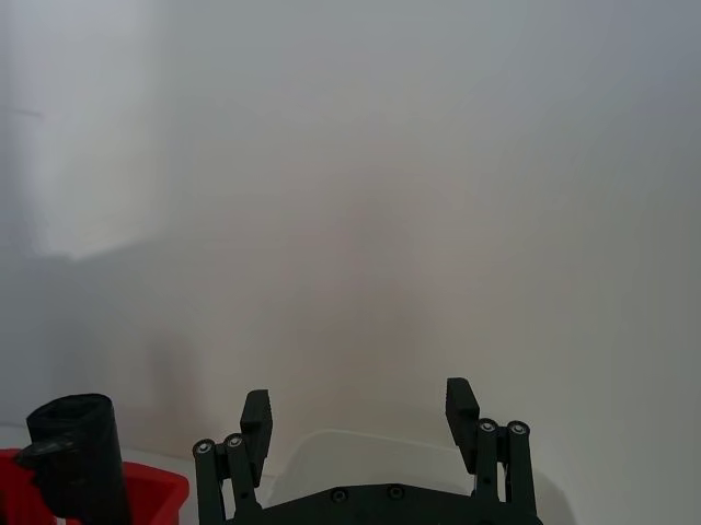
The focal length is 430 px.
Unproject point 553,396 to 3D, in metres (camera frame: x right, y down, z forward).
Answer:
(0.173, 0.113, 0.362)

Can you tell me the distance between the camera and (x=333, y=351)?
39.3 centimetres

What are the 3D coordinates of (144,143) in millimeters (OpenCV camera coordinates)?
(-180, -105, 378)

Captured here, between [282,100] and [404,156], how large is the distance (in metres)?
0.108

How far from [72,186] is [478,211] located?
1.208 feet

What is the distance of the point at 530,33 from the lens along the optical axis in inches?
11.61

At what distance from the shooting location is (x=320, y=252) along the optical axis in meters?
0.370

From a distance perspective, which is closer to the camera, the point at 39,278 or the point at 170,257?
the point at 170,257

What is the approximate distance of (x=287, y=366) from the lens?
1.336ft

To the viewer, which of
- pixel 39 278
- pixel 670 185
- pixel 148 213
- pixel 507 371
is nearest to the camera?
pixel 670 185

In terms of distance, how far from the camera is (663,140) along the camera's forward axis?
0.296m

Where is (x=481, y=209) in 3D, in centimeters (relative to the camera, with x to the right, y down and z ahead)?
(10.3, -4.2, 33.4)

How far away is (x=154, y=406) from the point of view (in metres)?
0.452

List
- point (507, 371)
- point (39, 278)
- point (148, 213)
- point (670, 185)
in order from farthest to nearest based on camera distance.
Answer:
point (39, 278) → point (148, 213) → point (507, 371) → point (670, 185)

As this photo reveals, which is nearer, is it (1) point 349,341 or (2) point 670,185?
(2) point 670,185

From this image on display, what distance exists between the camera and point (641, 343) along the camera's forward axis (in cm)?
33.6

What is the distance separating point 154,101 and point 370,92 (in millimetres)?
186

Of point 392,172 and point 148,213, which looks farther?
point 148,213

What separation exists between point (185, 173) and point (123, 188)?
67 mm

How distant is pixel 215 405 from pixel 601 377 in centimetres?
35.7

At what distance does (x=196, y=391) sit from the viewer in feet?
1.430

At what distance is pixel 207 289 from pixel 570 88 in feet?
1.110

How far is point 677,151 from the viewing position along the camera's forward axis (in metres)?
0.295
